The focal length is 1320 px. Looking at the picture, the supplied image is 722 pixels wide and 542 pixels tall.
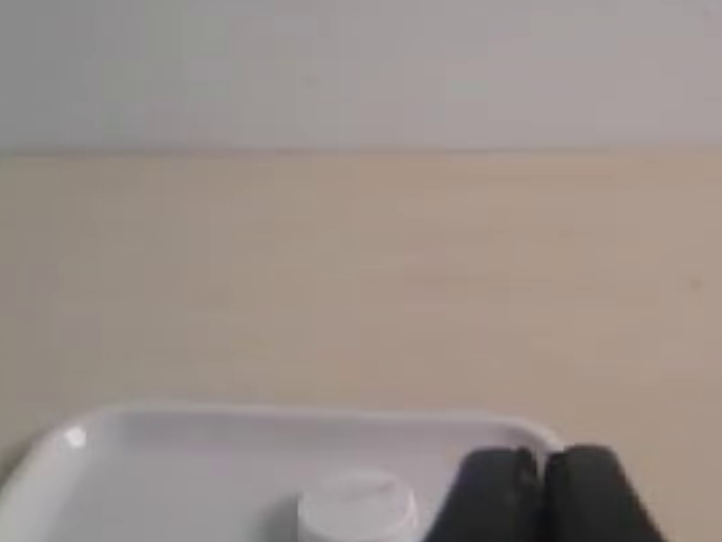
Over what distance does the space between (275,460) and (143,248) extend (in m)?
0.192

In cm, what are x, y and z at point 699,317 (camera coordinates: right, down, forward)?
(14.6, 2.1, 56.2)

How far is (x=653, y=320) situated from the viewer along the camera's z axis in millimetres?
562

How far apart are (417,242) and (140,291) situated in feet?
0.422

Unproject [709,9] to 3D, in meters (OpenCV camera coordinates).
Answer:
(0.180, -0.135, 0.664)

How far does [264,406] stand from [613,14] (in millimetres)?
287

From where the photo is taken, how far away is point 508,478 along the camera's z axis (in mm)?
109

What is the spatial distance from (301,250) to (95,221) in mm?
114

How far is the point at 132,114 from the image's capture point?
74.7 centimetres

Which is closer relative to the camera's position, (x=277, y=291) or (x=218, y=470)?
(x=218, y=470)

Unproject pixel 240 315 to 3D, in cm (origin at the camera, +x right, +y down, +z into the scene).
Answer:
(-5.2, 1.9, 59.4)

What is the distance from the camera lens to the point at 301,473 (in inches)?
19.33

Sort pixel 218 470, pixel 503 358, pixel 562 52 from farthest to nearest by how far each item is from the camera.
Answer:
pixel 562 52, pixel 503 358, pixel 218 470

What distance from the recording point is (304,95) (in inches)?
28.58

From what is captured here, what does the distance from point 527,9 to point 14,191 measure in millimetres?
284

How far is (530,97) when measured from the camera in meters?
0.708

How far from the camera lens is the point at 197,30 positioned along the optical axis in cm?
71.1

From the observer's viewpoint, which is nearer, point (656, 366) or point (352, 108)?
point (656, 366)

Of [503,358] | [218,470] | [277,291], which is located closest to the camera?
[218,470]

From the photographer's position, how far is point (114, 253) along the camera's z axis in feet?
2.144

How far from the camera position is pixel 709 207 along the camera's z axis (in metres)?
0.649

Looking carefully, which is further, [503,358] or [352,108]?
[352,108]

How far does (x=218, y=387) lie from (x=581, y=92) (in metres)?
0.274
